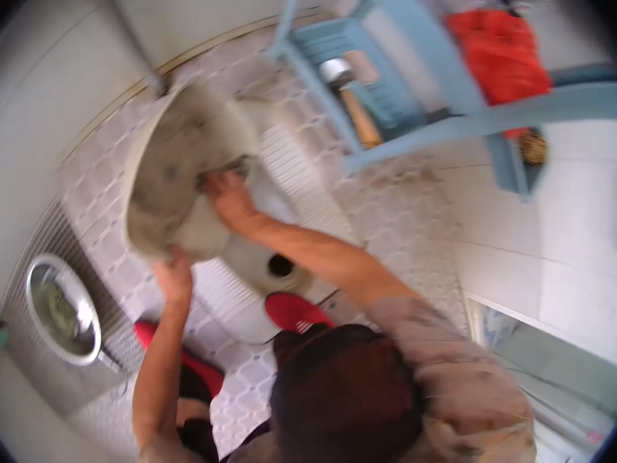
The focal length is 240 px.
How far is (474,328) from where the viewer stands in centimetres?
80.6

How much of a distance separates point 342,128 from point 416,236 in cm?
34.0

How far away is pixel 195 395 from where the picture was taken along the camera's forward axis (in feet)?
1.205

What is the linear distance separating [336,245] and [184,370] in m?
0.402

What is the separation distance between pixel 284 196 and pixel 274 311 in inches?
9.83

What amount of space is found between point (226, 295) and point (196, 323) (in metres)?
0.100

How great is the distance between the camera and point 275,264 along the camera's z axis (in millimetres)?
638

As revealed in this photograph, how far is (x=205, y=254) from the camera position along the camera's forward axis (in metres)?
0.429

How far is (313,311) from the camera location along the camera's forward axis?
0.491 metres

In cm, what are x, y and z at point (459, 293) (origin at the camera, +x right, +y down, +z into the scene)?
(59.7, 24.1, 77.7)

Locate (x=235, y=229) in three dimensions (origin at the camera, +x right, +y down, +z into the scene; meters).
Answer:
(-0.135, -0.004, 0.426)

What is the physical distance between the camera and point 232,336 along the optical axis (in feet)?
1.556

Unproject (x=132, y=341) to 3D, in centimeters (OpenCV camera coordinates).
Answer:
(-51.7, 32.2, 49.9)

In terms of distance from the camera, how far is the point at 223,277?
48.0 cm

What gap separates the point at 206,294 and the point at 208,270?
0.179 ft

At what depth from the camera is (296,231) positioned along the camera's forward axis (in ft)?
1.253

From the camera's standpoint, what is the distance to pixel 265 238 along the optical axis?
15.94 inches
